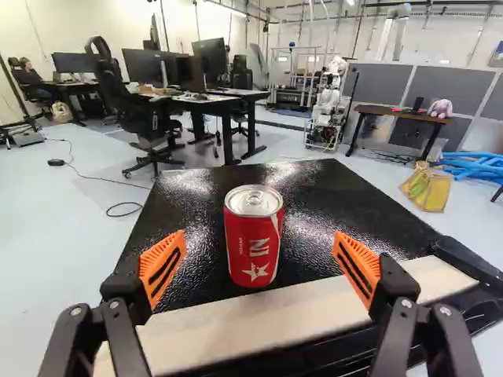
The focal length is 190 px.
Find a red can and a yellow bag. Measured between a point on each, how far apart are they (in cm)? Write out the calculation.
Red can: at (253, 239), depth ≈ 17.2 cm
Yellow bag: at (428, 189), depth ≈ 164.2 cm
Gap in the image plane ≈ 151.7 cm
Depth gap = 164.2 − 17.2 = 147.0 cm
Straight-line distance = √(gap in the image plane² + depth gap²) = √(151.7² + 147.0²) = 211.2 cm
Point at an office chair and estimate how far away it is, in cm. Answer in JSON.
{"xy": [130, 106], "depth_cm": 156.8}
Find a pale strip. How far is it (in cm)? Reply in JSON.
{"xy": [259, 320], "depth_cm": 18.2}
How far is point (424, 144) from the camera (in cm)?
261.1
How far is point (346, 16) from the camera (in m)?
5.433
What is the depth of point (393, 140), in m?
2.822
